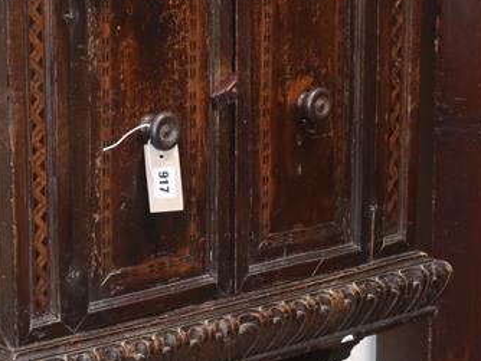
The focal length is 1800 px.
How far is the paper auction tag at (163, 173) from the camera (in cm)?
223.2
